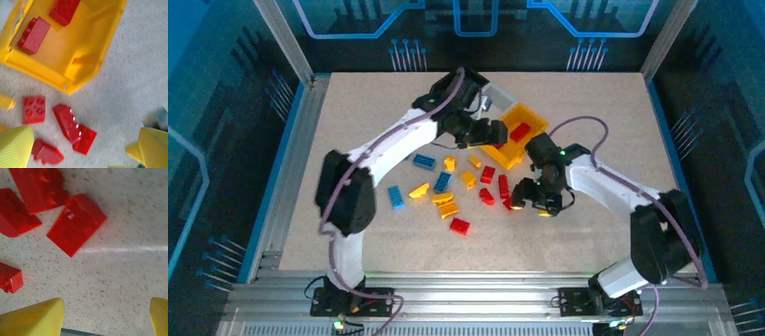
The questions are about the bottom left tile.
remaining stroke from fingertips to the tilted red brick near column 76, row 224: 4.4 cm.
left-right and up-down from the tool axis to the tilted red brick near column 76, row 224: 2.5 cm left, then 4.3 cm up.
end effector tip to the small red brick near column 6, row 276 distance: 16.4 cm.
